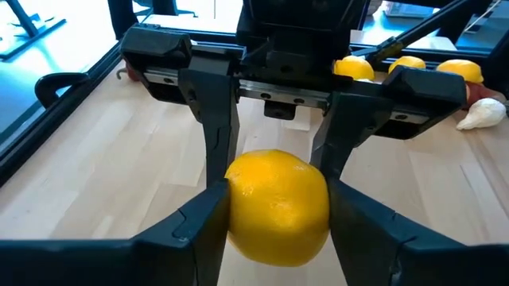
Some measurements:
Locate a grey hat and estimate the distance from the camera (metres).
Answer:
not found
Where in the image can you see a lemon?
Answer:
column 277, row 207
